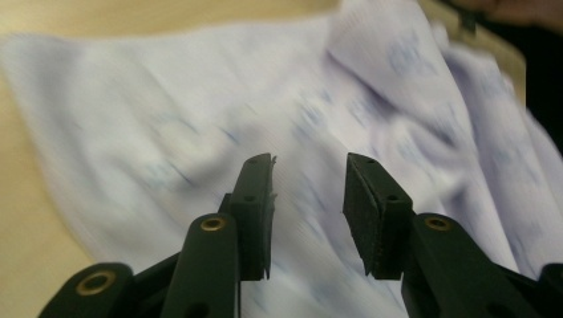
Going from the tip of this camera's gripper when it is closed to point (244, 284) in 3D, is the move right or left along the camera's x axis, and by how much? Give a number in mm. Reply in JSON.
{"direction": "left", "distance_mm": 26}

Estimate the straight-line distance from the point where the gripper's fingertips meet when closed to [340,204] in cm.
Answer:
5.8

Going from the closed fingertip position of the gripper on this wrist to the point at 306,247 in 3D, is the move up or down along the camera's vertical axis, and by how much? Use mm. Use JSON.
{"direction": "down", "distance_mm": 38}

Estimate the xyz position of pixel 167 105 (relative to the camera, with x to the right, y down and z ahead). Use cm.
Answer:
(-6.5, -3.1, 16.5)

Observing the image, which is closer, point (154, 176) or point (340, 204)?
point (154, 176)

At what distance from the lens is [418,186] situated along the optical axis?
0.17 meters

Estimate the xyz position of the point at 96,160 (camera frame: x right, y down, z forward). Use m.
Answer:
(-0.088, 0.001, 0.136)

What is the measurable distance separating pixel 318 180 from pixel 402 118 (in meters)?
0.08

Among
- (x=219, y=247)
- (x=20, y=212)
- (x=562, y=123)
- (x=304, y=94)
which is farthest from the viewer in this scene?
(x=562, y=123)

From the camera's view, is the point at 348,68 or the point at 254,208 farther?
the point at 348,68

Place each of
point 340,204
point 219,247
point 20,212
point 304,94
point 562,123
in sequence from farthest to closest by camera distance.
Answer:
point 562,123
point 304,94
point 340,204
point 20,212
point 219,247

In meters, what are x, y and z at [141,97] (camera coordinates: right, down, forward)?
(-0.079, -0.035, 0.163)

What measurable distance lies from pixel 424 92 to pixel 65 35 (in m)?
0.23

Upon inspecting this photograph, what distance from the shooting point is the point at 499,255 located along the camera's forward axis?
164 mm

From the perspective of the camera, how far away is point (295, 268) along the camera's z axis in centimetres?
13.8

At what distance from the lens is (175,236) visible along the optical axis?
12.9 centimetres

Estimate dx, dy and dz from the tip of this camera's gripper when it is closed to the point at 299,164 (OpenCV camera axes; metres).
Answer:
(0.000, -0.003, 0.055)

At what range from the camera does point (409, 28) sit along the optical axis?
0.679 ft

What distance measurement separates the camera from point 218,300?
0.05m

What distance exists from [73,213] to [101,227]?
0.01 m

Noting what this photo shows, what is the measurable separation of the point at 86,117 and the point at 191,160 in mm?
58

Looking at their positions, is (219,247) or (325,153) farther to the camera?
(325,153)

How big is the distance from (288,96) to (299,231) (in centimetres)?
9.1

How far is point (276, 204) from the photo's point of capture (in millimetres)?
152

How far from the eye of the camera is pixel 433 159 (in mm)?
183

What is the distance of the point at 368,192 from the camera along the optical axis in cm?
8.2

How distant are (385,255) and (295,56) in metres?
0.18
